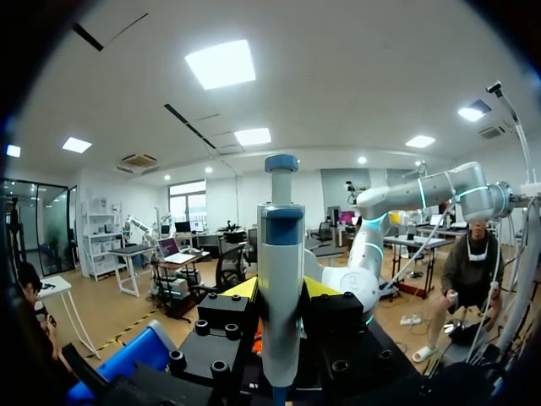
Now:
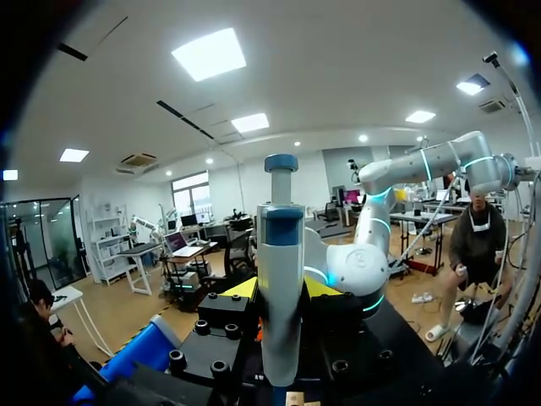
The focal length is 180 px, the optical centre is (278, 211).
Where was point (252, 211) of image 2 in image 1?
[246, 223]
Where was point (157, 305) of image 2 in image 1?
[144, 308]
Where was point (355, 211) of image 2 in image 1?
[348, 232]
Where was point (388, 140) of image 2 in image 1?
[386, 164]
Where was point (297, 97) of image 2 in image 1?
[301, 115]
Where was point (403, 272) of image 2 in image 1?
[393, 295]
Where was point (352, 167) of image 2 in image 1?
[350, 189]
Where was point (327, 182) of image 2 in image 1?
[323, 201]
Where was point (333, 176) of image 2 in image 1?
[329, 196]
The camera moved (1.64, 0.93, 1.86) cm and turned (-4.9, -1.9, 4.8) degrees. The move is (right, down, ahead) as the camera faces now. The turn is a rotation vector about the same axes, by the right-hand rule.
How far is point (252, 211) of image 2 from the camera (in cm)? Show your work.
Same point in image 1: (246, 223)
Lens distortion: small
Corrected for the turn = (246, 223) rotated by (4.9, 1.9, -4.8) degrees = (253, 210)
Shift in x = 253 - 252 = 1 px, too small to triangulate
Depth ≈ 534.5 cm
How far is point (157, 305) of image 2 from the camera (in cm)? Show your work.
Same point in image 1: (144, 308)
Lens distortion: too large to triangulate
Depth ≈ 185.6 cm
